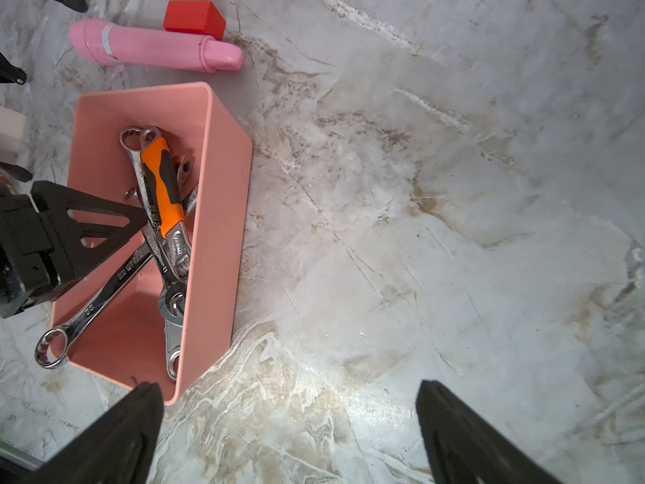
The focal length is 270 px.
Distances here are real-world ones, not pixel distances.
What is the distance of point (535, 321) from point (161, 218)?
31.8 centimetres

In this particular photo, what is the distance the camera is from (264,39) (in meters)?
0.279

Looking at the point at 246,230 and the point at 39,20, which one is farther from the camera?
the point at 39,20

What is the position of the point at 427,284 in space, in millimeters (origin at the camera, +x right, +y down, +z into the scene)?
(85, 33, 236)

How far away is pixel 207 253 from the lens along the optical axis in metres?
0.209

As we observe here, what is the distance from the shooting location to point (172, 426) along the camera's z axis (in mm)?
290

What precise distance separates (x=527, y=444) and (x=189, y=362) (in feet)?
0.843

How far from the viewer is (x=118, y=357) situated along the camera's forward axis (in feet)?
0.763

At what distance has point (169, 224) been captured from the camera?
0.772 ft

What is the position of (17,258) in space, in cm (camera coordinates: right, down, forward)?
(-18.6, 1.0, 14.4)

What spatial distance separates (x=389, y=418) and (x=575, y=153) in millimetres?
235

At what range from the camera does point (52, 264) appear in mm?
158

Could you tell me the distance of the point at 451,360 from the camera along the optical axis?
0.231 meters

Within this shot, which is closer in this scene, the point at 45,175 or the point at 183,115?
the point at 183,115

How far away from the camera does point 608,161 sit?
0.701 feet

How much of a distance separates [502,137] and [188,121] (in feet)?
0.894

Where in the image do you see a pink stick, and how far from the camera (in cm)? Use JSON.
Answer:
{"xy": [152, 44], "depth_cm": 27.4}

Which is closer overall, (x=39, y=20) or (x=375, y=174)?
(x=375, y=174)
